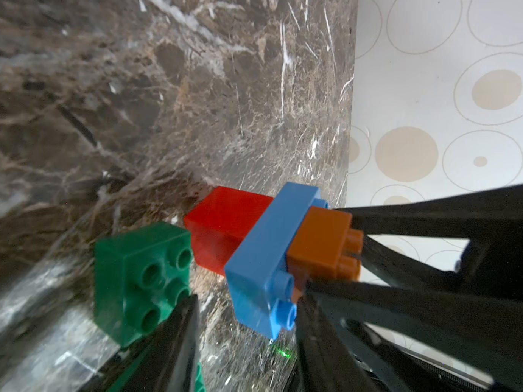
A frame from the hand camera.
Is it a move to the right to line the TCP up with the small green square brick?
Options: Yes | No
No
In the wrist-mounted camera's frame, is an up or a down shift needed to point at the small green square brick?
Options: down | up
up
